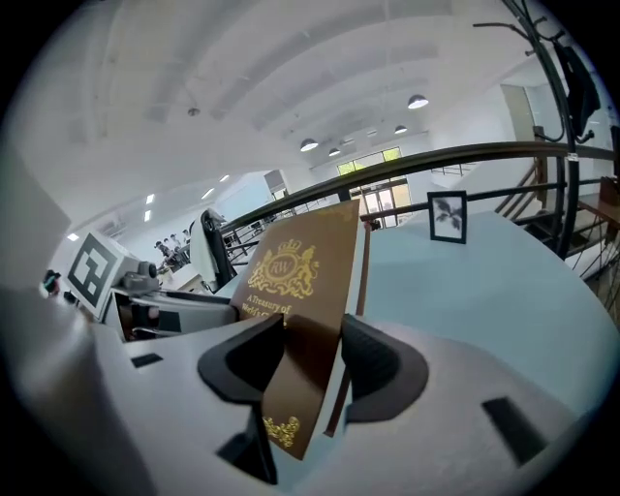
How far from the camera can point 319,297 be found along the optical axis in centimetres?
10.7

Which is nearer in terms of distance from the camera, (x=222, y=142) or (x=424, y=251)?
(x=424, y=251)

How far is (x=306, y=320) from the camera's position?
10.3 centimetres

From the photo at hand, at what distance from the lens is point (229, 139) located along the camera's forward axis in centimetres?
320.8

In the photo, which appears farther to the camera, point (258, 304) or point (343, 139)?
point (343, 139)

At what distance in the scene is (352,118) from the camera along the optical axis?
451.2 centimetres

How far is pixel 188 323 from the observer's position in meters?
0.099

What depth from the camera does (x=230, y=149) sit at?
10.927ft

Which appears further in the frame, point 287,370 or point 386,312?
point 386,312

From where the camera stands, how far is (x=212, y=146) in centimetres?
287.6

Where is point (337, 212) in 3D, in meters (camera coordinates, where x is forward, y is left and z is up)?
(0.133, -0.024, 0.028)

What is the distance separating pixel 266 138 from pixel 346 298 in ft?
19.175

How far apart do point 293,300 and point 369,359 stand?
0.071m

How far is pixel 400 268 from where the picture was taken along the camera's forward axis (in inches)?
14.05

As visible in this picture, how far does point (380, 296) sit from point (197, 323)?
1.104ft

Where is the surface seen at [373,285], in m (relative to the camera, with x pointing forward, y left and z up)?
(0.349, -0.158, -0.110)

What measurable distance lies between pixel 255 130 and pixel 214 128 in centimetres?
146.5

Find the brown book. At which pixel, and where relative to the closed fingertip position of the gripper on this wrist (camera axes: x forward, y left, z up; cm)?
(299,276), offset (1.4, 0.3, 2.4)
